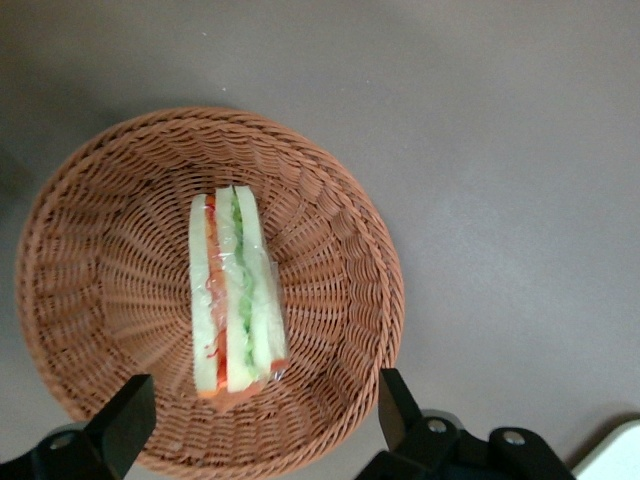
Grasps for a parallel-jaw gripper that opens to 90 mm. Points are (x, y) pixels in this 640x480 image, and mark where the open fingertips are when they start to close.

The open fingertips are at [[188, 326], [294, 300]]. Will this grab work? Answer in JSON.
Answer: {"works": true}

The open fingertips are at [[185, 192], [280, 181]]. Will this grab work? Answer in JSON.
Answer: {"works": false, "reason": "slips"}

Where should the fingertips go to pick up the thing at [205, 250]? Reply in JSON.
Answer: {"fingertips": [[185, 301], [291, 283]]}

